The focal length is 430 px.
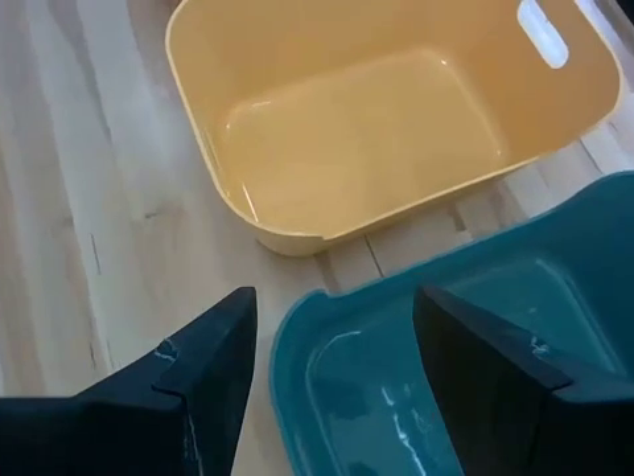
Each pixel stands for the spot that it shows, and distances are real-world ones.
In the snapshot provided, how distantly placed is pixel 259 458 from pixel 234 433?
252mm

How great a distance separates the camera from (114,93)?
1.250ft

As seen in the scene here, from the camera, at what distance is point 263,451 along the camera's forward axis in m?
0.305

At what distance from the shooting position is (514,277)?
351mm

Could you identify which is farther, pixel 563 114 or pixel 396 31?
pixel 396 31

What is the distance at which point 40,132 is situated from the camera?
36.4 centimetres

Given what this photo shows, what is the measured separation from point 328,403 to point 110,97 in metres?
0.322

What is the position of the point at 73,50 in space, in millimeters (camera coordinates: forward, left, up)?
(391, 228, 175)

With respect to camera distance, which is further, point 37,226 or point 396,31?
point 396,31

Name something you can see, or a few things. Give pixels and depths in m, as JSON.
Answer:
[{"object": "teal plastic bin", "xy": [565, 280], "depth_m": 0.351}]

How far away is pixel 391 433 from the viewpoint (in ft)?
1.016

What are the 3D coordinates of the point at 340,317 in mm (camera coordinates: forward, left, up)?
(312, -16, -58)

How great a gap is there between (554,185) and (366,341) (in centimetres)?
22.4

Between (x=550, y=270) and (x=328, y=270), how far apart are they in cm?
18.2

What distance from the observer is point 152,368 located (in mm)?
65

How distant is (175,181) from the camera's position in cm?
36.0

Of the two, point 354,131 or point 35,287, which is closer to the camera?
point 35,287

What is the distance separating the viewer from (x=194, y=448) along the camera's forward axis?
2.40 inches
